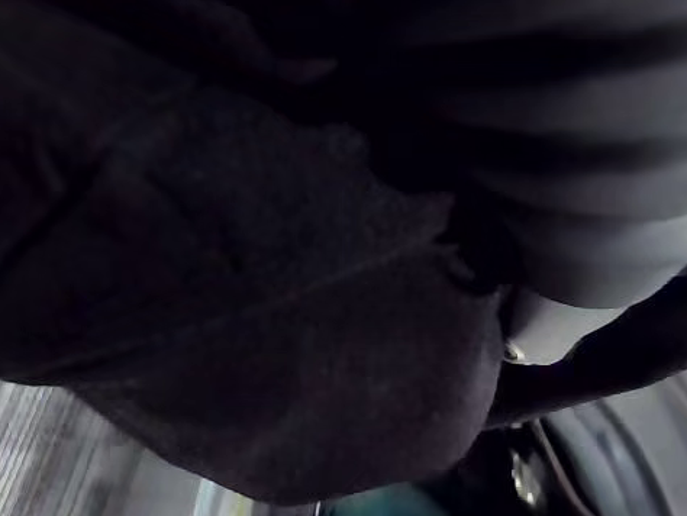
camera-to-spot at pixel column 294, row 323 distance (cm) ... 8
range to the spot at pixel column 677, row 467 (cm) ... 24
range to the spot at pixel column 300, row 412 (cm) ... 9
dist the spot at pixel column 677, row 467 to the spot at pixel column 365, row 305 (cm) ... 27
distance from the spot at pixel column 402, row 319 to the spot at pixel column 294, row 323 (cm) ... 2
